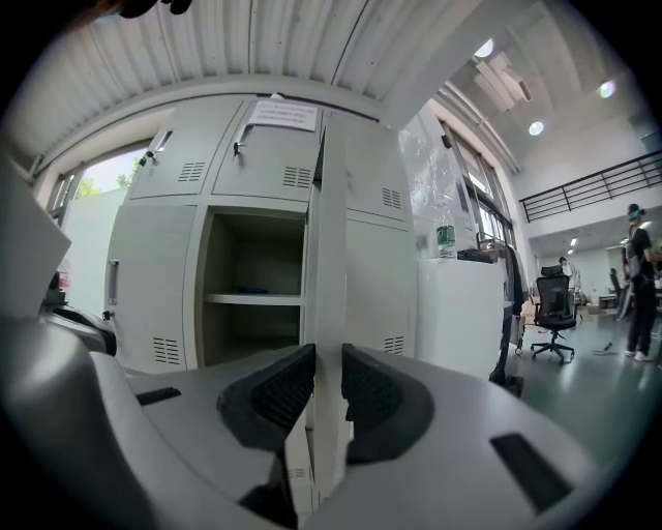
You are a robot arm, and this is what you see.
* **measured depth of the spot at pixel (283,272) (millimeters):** 717
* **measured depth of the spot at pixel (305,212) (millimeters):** 367
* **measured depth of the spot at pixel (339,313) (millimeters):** 111
